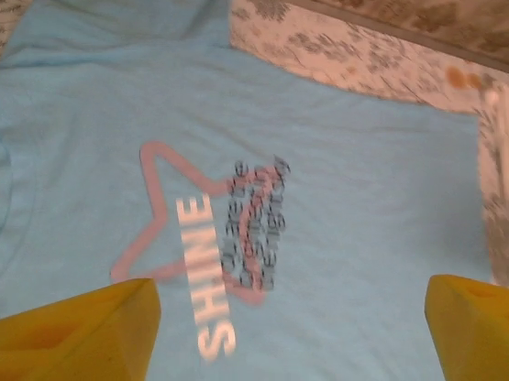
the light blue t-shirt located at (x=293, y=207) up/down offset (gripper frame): 0.14m down
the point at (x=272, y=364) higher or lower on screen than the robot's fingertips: lower
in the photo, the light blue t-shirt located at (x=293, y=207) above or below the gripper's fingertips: above
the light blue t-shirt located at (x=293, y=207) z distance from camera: 0.38m
